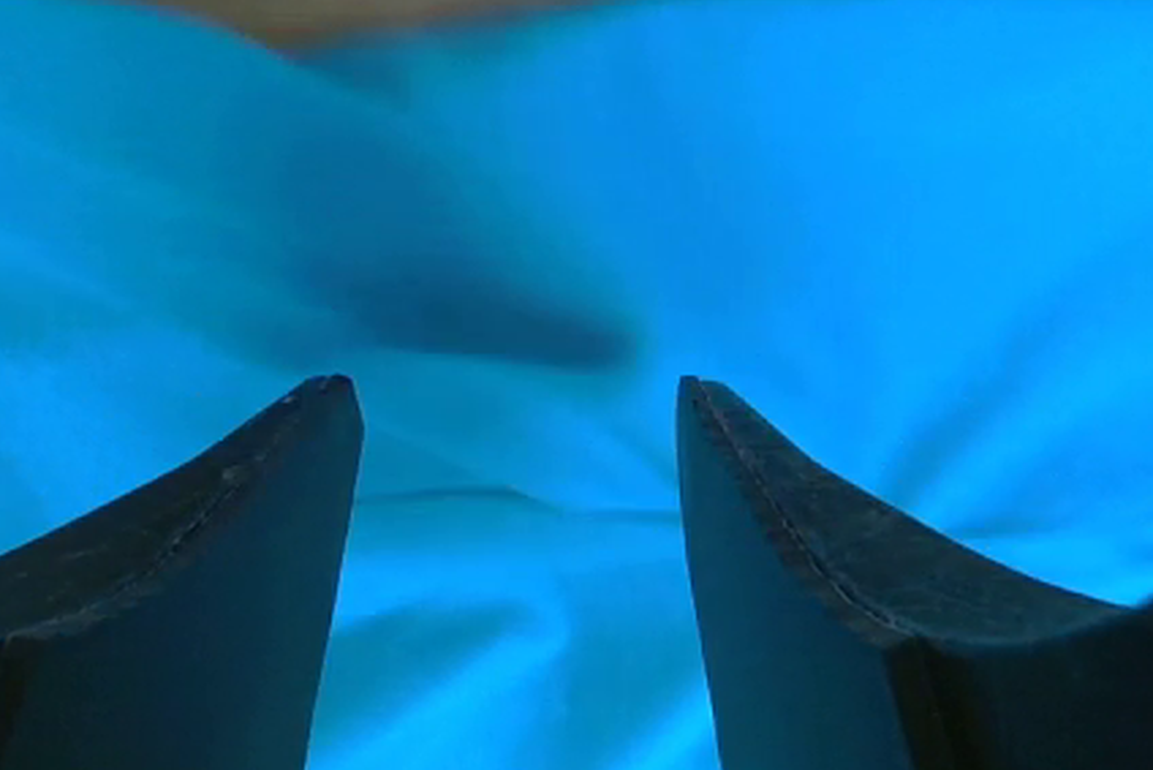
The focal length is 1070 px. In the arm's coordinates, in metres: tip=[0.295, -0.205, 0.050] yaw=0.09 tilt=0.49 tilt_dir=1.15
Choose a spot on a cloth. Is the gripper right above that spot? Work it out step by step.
Cloth: pixel (1053, 254)
Spot straight below the gripper: (468, 283)
Offset right in the image: about 0.114 m
Offset up in the image: about -0.006 m (measured in the arm's xy plane; from this camera angle, the point appears above the landing spot)
Image right, in the arm's axes = (cos(yaw), sin(yaw)) = (cos(0.09), sin(0.09)) = (0.996, 0.090)
Image up, in the arm's axes = (-sin(yaw), cos(yaw)) = (-0.090, 0.996)
Move = offset right * image right + offset up * image up = 0.114 * (0.996, 0.090) + (-0.006) * (-0.090, 0.996) = (0.114, 0.004) m
Target = tip + move = (0.295, -0.205) + (0.114, 0.004) = (0.409, -0.201) m
Distance to move = sqrt(0.114^2 + 0.004^2) = 0.114 m
Lined up (within 0.02 m)? 0.114 >= 0.02, so no
